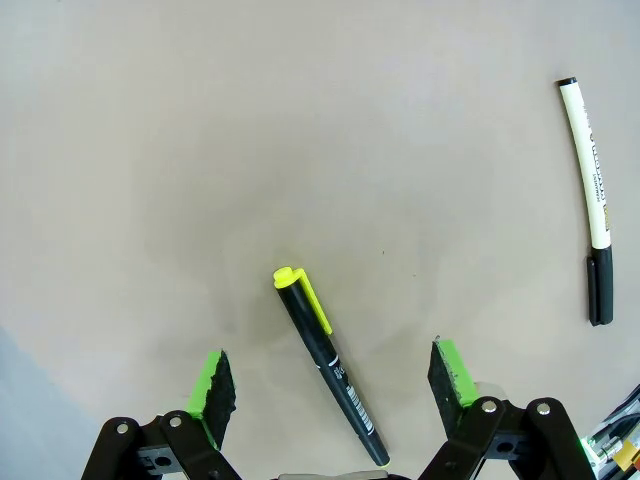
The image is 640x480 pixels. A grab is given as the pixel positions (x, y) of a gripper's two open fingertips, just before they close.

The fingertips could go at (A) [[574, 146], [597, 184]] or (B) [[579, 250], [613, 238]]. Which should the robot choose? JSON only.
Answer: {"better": "B", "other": "too_narrow"}

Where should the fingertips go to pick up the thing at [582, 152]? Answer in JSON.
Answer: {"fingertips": [[566, 255], [619, 218]]}

